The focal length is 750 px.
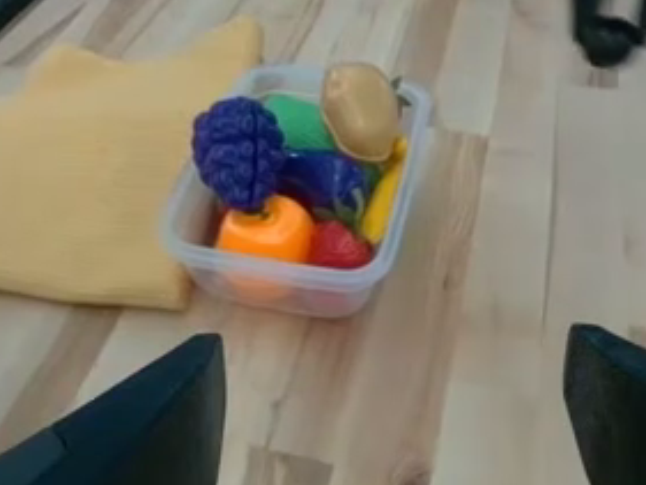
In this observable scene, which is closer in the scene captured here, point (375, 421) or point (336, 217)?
point (375, 421)

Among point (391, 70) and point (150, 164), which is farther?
point (391, 70)

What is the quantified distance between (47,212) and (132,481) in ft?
1.26

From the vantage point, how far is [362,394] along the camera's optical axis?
369 mm

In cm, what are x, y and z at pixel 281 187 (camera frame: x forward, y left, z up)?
(41.1, 2.3, 3.0)

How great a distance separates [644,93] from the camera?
54.8 cm

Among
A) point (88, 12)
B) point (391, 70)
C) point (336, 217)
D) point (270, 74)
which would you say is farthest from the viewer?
point (88, 12)

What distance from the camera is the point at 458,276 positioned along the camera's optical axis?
42.1 cm

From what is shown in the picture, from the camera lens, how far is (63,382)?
372mm

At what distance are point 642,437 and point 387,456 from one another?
272 mm

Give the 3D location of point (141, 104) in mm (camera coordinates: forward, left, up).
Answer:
(479, 117, 89)

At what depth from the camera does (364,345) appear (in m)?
0.39

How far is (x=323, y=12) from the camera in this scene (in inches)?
24.85

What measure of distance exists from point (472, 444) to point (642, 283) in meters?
0.15

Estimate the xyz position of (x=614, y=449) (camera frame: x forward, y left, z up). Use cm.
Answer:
(9.1, -3.6, -2.5)

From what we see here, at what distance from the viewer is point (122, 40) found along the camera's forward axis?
23.65 inches

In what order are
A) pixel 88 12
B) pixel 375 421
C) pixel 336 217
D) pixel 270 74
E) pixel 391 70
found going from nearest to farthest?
pixel 375 421 < pixel 336 217 < pixel 270 74 < pixel 391 70 < pixel 88 12

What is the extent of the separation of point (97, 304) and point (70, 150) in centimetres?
10.6

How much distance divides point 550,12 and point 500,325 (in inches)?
13.73

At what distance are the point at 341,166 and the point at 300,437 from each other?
5.73 inches

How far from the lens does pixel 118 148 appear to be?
1.483ft

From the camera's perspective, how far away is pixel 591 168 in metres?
0.49

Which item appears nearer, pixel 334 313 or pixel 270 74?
pixel 334 313
